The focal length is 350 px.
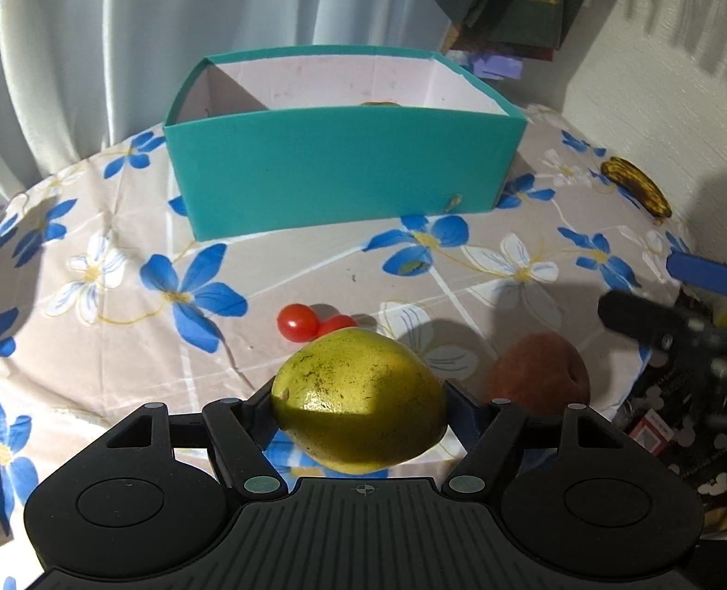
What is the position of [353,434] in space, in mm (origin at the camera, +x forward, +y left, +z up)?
(103, 3, -44)

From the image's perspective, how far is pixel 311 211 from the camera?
0.281m

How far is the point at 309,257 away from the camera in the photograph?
0.271m

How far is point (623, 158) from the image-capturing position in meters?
0.504

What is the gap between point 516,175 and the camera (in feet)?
1.254

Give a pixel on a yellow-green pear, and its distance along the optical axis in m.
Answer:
(359, 398), 0.105 m

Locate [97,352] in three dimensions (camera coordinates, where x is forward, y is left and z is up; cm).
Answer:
(20.0, 19.8, -4.2)

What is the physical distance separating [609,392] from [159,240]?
404 millimetres

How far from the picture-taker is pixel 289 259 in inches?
10.57

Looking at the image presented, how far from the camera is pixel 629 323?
0.111m

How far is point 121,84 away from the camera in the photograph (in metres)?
0.313

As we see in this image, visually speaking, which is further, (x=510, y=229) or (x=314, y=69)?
(x=314, y=69)

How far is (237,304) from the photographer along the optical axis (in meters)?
0.239

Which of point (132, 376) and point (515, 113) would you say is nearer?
point (132, 376)

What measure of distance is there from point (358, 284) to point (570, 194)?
1.060ft

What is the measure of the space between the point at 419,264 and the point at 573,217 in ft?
0.742

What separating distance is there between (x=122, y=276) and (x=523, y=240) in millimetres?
366

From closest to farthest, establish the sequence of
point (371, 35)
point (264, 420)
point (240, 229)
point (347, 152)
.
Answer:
1. point (264, 420)
2. point (347, 152)
3. point (240, 229)
4. point (371, 35)
